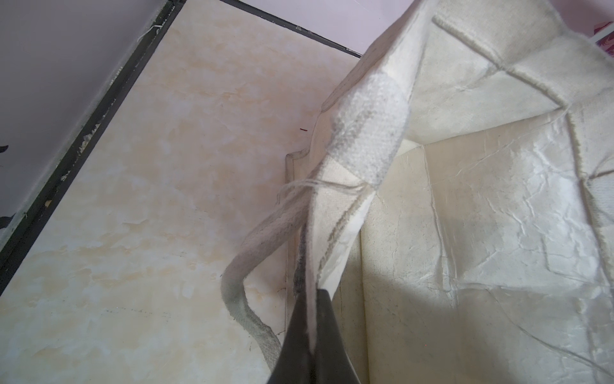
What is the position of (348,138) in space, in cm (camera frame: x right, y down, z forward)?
(1.5, -1.6, 8.1)

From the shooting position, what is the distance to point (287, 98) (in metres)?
0.407

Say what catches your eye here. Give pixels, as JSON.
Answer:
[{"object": "handle strap", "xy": [239, 266]}]

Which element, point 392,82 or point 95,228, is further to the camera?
point 95,228

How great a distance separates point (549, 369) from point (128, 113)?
0.545m

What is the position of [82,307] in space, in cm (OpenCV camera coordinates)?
(-24.7, 12.6, 23.1)

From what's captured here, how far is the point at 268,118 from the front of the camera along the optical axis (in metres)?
0.379

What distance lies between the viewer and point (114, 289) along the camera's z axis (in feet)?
0.798

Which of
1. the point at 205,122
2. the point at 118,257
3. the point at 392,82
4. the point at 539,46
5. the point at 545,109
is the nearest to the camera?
the point at 392,82

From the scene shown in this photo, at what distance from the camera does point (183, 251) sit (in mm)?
275

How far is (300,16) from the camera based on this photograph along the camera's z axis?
0.481 meters

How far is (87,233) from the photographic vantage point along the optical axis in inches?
9.98

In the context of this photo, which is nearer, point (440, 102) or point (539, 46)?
point (539, 46)

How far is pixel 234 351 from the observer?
255 millimetres

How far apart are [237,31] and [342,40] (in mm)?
241

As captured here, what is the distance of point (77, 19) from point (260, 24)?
0.288m

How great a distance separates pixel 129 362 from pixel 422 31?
0.366 meters

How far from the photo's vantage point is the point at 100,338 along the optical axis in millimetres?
227
